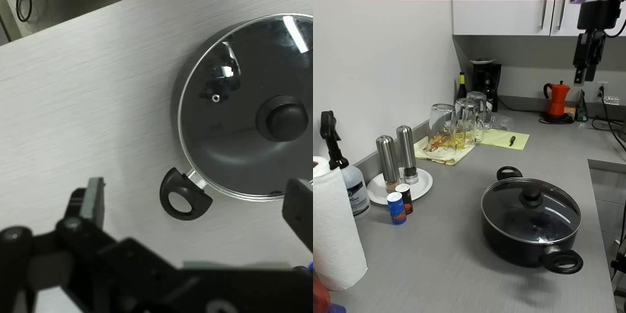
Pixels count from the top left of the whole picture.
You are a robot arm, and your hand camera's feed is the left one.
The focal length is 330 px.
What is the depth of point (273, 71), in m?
0.429
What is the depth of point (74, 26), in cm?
51.1
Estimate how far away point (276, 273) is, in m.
0.096
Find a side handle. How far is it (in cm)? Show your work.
Location: (199, 203)
Opposite edges: (168, 213), (194, 183)
Span in the image = sqrt((194 - 168)^2 + (213 - 183)^2) = 40 px
Physical span: about 6.2 cm
Distance from the camera = focal length * physical span / span in the image = 330 * 6.2 / 40 = 51.1 cm
